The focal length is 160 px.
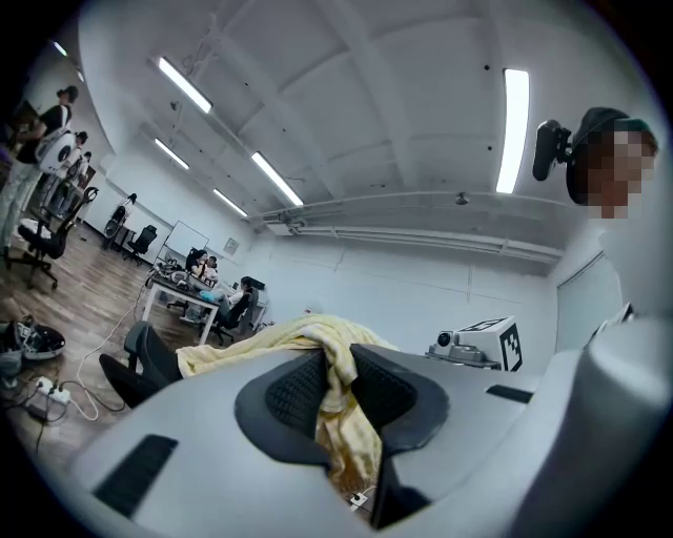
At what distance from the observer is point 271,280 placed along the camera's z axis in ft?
13.629

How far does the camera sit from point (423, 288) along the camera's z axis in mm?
2352

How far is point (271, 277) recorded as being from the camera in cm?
419.3

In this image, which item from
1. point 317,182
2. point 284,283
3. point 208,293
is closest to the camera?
point 208,293

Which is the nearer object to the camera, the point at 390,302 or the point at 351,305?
the point at 390,302

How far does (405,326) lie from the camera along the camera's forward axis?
7.294ft

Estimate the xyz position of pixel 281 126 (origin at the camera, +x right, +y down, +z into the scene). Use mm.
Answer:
(-957, -2511, 2184)

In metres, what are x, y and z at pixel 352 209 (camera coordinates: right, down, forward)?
(0.374, -1.253, 3.283)

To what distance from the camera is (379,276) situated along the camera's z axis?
9.242 ft

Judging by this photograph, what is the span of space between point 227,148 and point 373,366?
4533 mm

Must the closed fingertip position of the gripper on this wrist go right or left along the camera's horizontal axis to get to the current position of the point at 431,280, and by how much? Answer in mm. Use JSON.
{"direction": "right", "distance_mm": 1552}

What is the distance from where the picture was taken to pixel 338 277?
126.44 inches

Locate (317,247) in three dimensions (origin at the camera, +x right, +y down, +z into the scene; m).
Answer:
(-0.457, -0.510, 3.926)

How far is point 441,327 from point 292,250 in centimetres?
382.9

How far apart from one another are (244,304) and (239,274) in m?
3.493

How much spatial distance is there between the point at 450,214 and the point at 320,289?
290.4 cm

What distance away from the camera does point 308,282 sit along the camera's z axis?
3.517 m

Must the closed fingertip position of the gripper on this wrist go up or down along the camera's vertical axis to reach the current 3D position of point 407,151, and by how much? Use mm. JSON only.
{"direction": "up", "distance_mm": 1820}

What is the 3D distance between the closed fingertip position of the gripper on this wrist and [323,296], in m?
3.110

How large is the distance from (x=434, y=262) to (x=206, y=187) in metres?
6.171

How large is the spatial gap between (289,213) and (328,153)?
1952mm

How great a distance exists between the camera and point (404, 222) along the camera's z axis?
2.842m

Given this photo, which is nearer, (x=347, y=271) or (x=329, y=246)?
(x=347, y=271)

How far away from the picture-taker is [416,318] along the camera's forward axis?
2.191 metres

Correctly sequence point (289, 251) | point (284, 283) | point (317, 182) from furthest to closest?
point (289, 251)
point (284, 283)
point (317, 182)

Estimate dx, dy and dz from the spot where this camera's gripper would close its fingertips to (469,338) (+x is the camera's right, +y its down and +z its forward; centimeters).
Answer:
(15.3, 3.2, 3.8)

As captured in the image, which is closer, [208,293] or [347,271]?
[208,293]
